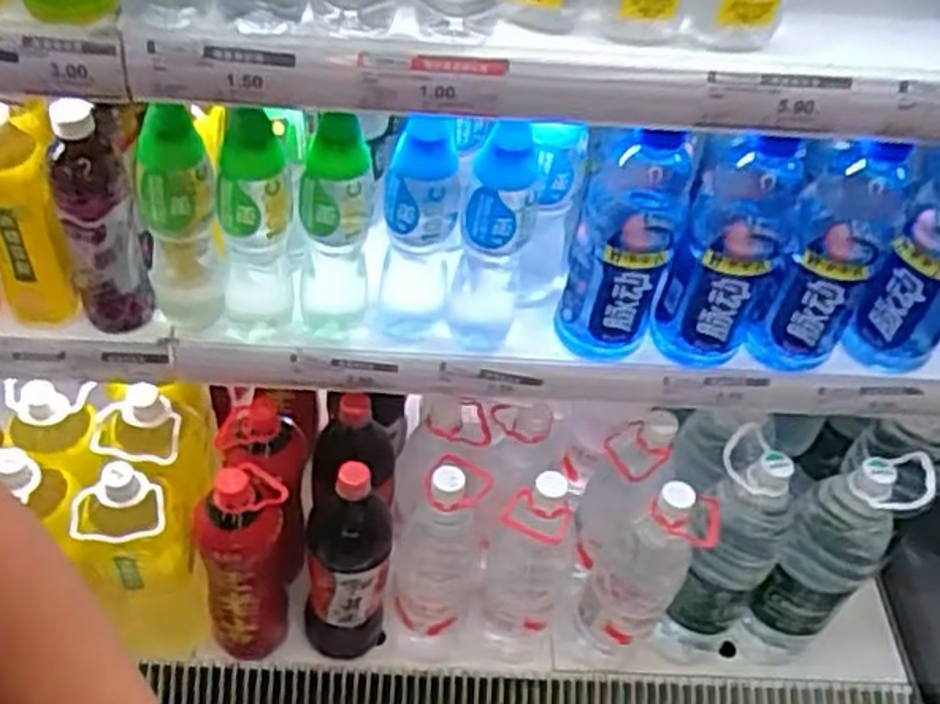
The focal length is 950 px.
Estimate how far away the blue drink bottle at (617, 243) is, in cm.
85.1
